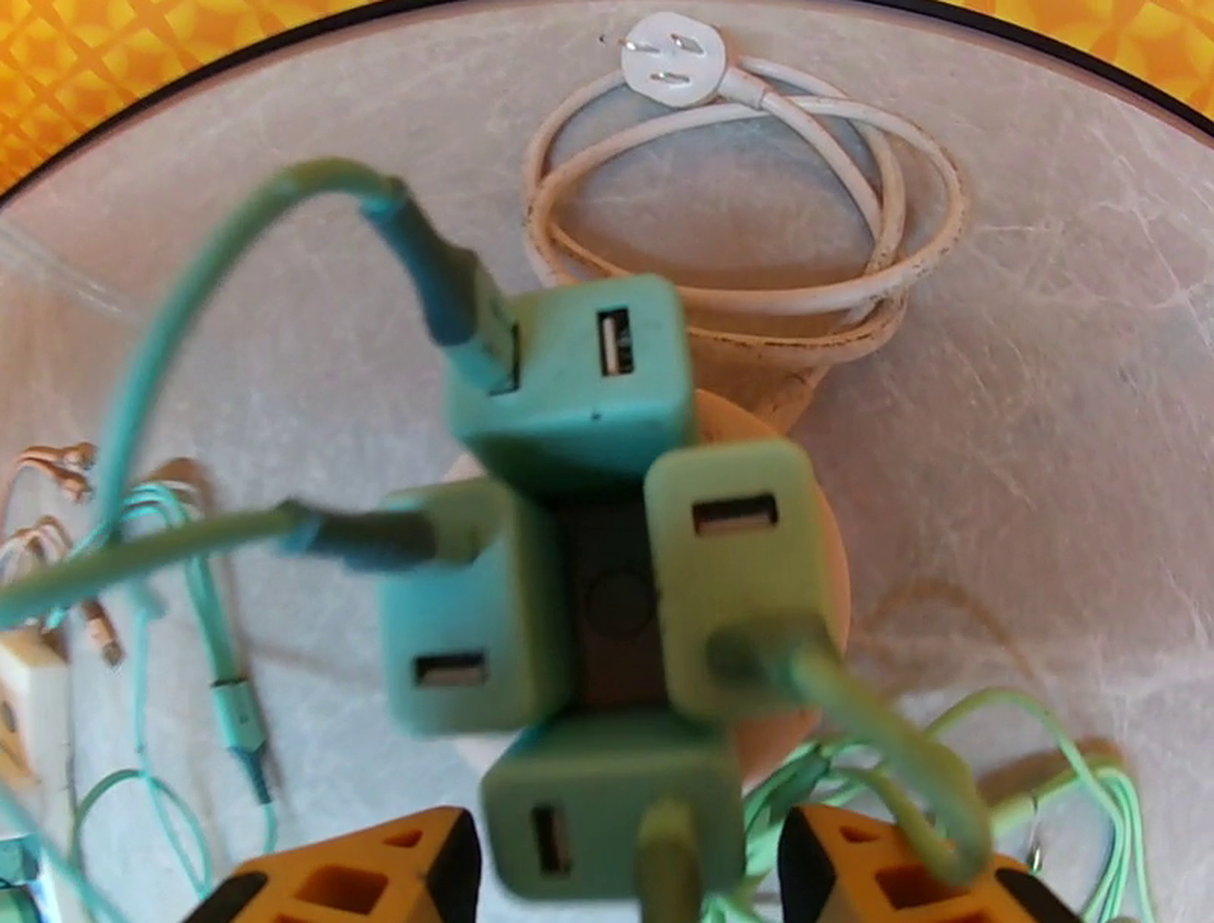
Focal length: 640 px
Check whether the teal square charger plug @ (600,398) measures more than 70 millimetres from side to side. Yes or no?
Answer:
No.
